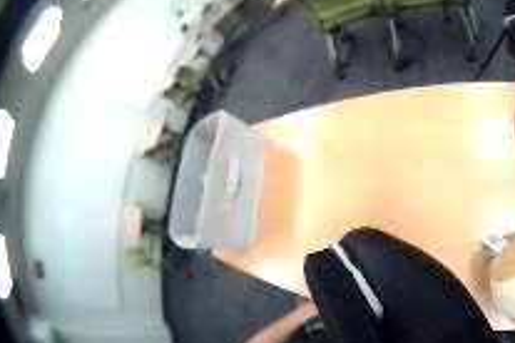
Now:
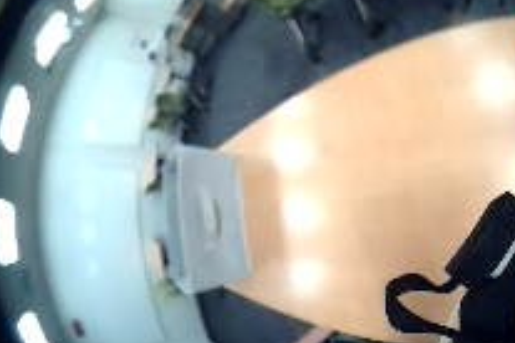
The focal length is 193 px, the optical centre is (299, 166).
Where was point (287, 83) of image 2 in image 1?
[308, 89]
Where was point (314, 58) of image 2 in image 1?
[340, 75]
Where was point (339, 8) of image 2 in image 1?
[374, 36]
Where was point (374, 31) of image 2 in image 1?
[400, 65]
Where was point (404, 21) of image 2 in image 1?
[428, 62]
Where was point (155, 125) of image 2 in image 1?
[168, 94]
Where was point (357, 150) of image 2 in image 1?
[375, 153]
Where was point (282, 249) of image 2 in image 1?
[287, 227]
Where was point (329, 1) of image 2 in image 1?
[367, 27]
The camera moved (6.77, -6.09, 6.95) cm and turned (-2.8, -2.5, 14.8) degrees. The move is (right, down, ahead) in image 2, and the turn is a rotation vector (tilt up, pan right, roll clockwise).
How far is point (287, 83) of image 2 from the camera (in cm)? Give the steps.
In image 1: (308, 89)
Lens distortion: small
With the camera's turn undone = (308, 89) rotated by (2.8, 2.5, -14.8) degrees = (295, 77)
Disparity in x = 295 - 287 = 8 px, too small to triangulate
Depth ~ 151.1 cm
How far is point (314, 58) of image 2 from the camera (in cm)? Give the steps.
In image 1: (340, 75)
Lens distortion: too large to triangulate
Depth ~ 131.1 cm
